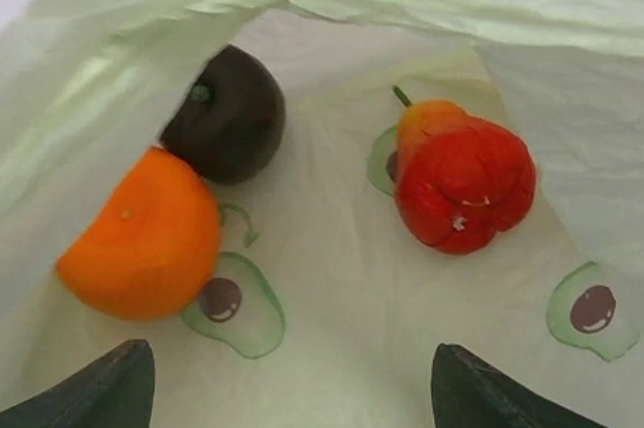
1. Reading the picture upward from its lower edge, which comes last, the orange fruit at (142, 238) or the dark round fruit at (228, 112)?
The dark round fruit.
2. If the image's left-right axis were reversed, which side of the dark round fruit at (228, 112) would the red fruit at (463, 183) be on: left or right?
Left.
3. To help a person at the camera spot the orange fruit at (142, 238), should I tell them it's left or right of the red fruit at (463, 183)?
Left.
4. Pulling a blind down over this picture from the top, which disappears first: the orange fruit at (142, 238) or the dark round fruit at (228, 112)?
The dark round fruit.
